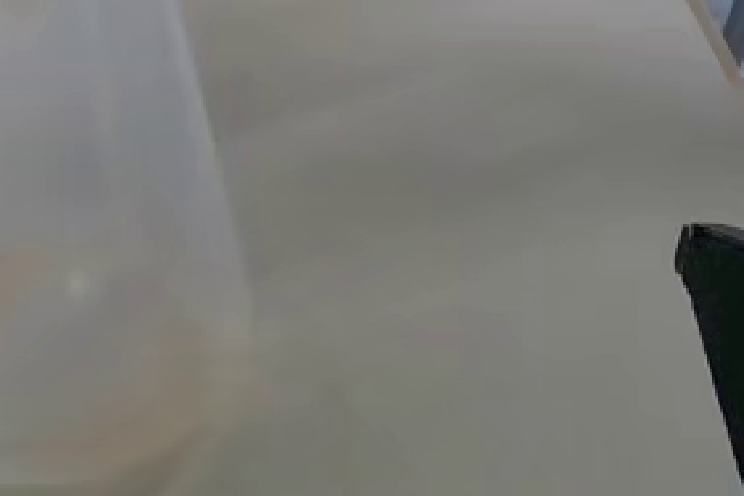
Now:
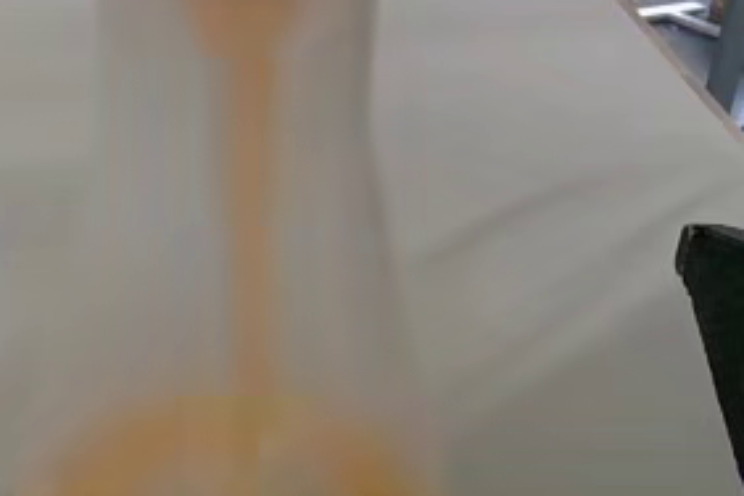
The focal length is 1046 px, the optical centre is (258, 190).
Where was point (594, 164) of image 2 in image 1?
[583, 43]
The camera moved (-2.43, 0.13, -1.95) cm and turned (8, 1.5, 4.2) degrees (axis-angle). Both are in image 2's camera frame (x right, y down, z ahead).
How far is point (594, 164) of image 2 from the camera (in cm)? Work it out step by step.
Same point in image 1: (583, 43)
Lens distortion: small
Without the rotation = (583, 43) rotated by (-8, -1.5, -4.2) degrees = (544, 169)
Shift in x = 544 - 594 = -50 px
Pixels from centre = 544 - 258 = 286 px
Depth = (focal length * move right - pixels from centre * move ahead) / shift = (1046 * (-2.43) - 286 * (-1.95)) / (-50) = (-2541.78 - (-557.7)) / (-50) = -1984.08 / (-50) = 39.7 cm
